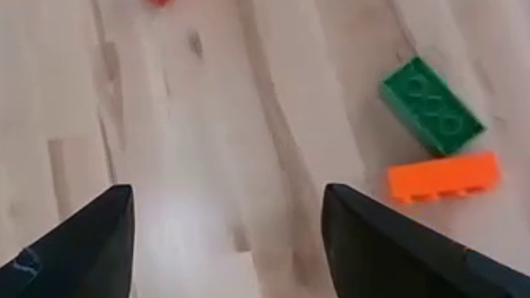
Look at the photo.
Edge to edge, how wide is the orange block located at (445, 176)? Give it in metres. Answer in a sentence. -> The breadth of the orange block located at (445, 176) is about 0.025 metres.
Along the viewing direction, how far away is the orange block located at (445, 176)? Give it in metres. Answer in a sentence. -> The orange block located at (445, 176) lies at roughly 0.311 metres from the camera.
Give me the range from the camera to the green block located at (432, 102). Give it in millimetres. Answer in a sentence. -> The distance between the lens and the green block located at (432, 102) is 332 millimetres.
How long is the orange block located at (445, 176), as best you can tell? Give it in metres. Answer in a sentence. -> The length of the orange block located at (445, 176) is about 0.067 metres.
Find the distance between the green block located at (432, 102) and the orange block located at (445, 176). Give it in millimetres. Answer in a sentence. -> The actual distance between the green block located at (432, 102) and the orange block located at (445, 176) is close to 50 millimetres.
